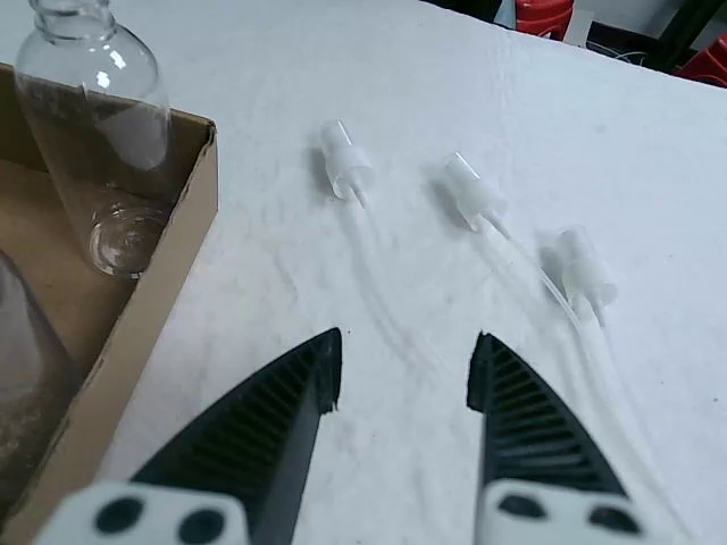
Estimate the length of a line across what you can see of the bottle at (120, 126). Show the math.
Actual size ≈ 4.2 cm
Opposite edges: (41, 153), (168, 110)
Size in pixels = √((168 − 41)² + (153 − 110)²) = 134 px
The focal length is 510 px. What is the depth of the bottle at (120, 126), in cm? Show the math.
Depth = focal length × actual size ÷ size in pixels = 510 × 4.2 ÷ 134 = 16.0 cm
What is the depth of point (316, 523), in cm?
17.9
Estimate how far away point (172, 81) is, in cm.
29.1
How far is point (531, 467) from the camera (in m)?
0.09
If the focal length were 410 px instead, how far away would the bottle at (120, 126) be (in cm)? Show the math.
Depth = focal length × actual size ÷ size in pixels = 410 × 4.2 ÷ 134 = 12.9 cm
